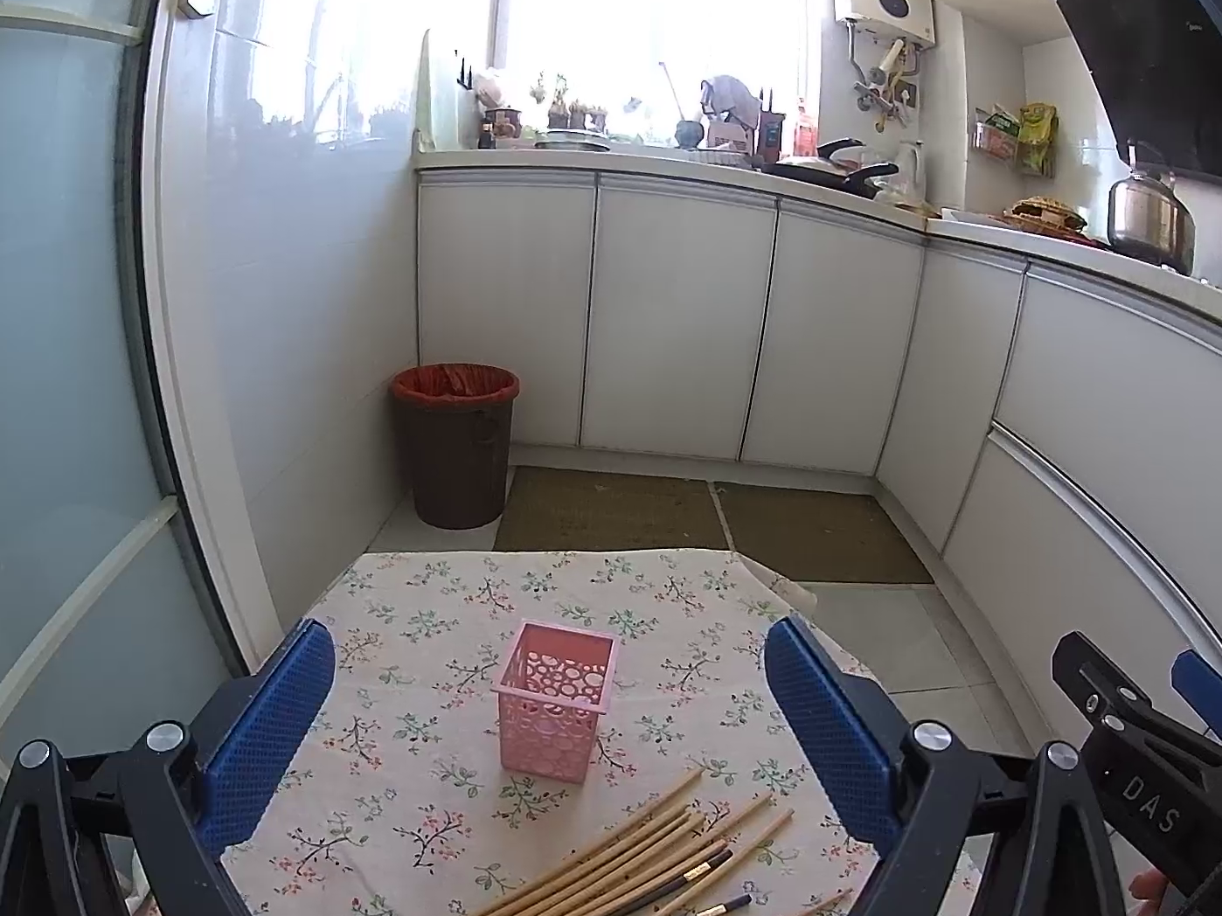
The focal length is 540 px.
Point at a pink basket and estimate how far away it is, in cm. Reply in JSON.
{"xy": [535, 696], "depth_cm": 32.8}
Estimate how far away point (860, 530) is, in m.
1.183
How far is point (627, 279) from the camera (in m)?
1.121
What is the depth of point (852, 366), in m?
1.147
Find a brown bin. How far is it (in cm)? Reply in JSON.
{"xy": [453, 407], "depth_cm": 98.8}
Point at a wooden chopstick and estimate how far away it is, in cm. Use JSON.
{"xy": [647, 809], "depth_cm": 34.1}
